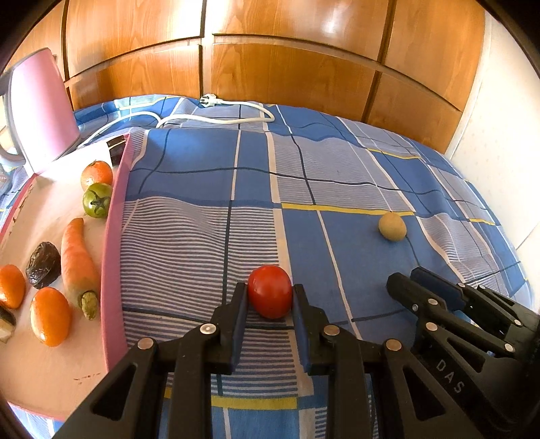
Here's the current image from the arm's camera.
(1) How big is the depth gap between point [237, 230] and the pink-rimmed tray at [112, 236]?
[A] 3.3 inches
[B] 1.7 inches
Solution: B
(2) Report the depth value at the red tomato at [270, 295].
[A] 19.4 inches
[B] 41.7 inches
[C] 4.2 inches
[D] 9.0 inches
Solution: C
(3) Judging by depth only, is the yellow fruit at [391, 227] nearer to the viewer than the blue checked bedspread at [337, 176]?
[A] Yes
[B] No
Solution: A
